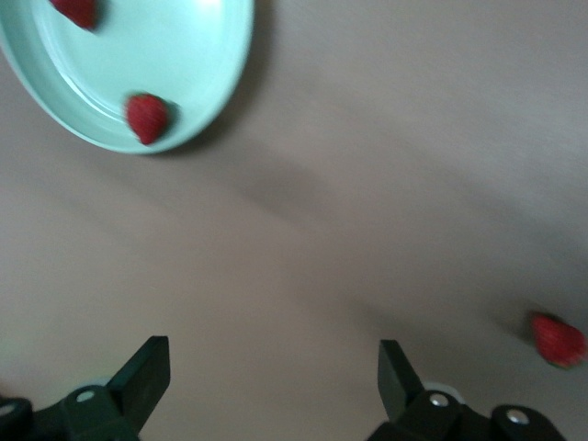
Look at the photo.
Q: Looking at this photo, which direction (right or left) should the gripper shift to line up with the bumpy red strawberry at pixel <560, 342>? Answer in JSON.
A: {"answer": "right"}
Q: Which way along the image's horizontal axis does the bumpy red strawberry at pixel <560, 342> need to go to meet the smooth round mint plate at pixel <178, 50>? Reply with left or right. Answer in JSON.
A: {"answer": "left"}
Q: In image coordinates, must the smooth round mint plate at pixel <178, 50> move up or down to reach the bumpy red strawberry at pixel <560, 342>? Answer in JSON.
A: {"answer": "down"}
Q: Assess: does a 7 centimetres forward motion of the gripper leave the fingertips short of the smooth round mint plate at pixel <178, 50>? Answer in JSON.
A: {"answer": true}
